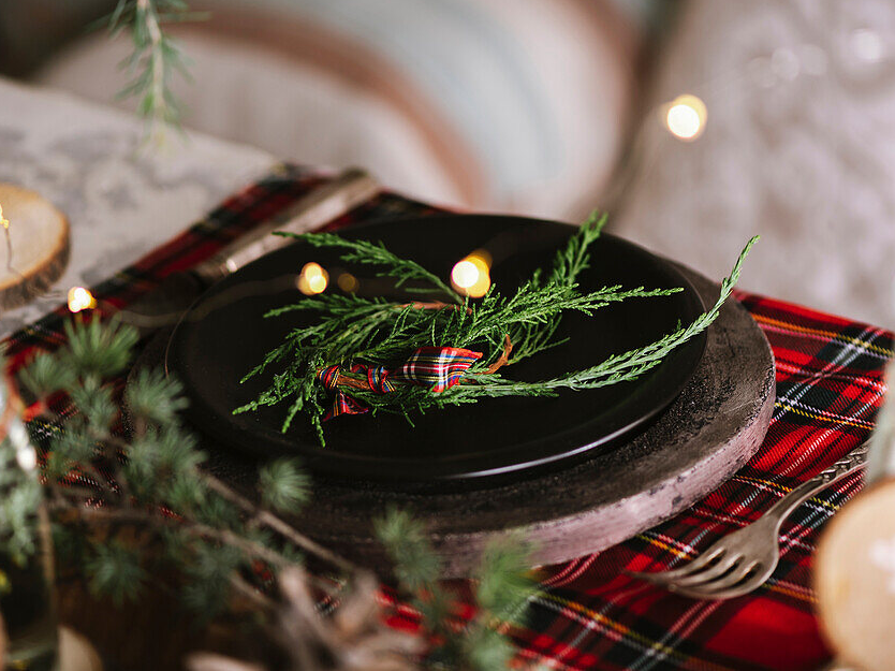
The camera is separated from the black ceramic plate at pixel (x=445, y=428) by 58.0 centimeters.
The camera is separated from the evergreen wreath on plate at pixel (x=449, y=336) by 62.0 centimeters.
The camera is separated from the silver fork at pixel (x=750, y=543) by 56.8 centimeters.
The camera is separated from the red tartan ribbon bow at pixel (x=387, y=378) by 59.2 centimeters.
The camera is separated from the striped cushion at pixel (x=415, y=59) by 139.6 centimeters.
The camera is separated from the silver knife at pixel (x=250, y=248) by 72.6 centimeters.
